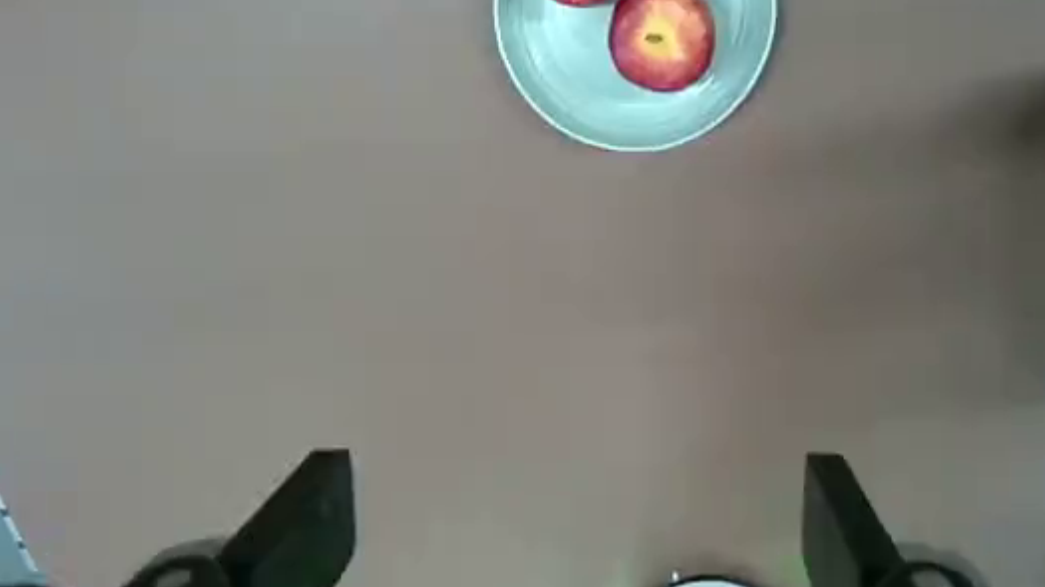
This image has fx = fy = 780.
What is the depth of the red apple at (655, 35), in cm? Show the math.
Actual span ≈ 6.9 cm
Endpoints: (609, 35), (714, 35)
Apparent span = 714 - 609 = 105 px
Depth = focal length * actual span / apparent span = 780 * 6.9 / 105 = 51.3 cm
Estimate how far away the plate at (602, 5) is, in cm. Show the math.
Actual span ≈ 20.0 cm
Endpoints: (493, 5), (776, 5)
Apparent span = 776 - 493 = 283 px
Depth = focal length * actual span / apparent span = 780 * 20.0 / 283 = 55.1 cm
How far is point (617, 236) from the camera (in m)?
0.621
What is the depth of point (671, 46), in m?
0.505
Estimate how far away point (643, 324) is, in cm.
64.3
